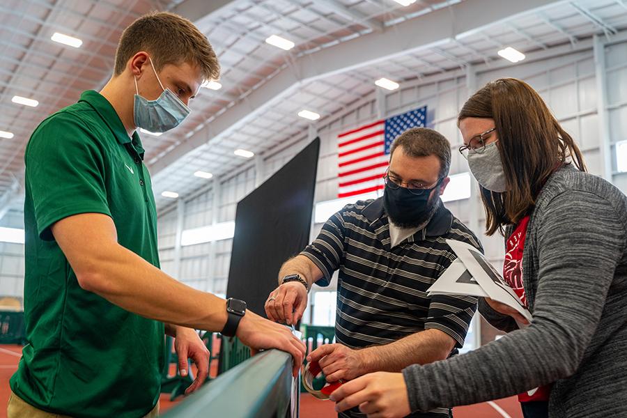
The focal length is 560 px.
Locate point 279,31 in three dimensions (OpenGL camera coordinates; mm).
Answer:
(-968, 4997, -15625)

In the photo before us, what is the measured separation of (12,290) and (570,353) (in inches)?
1216

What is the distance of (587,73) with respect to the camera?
46.7 ft

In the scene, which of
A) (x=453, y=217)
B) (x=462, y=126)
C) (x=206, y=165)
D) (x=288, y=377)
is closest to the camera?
(x=288, y=377)

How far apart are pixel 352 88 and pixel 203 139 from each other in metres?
6.15

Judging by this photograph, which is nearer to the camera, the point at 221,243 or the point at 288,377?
the point at 288,377

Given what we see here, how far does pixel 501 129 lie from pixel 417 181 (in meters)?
0.91

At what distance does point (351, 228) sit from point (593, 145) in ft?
44.6

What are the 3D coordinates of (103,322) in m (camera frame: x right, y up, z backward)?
(-0.51, -0.28, -1.35)

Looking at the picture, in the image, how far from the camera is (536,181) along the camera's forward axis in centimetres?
135

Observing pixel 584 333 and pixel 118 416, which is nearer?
pixel 584 333

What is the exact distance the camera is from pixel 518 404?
7609mm

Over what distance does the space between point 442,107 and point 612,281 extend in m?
16.6

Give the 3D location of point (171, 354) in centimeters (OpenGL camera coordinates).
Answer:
(-248, -254, -970)

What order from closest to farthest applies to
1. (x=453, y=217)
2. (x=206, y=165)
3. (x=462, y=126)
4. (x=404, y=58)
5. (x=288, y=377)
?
(x=288, y=377) < (x=462, y=126) < (x=453, y=217) < (x=404, y=58) < (x=206, y=165)

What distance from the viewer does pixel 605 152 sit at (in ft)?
43.7

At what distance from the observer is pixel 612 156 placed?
13.4 meters

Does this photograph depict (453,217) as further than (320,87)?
No

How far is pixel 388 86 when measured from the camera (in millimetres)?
17672

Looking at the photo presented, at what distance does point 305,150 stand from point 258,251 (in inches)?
53.0

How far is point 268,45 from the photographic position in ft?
54.2

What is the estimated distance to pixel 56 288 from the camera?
131 centimetres

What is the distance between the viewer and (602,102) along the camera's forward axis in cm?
1361
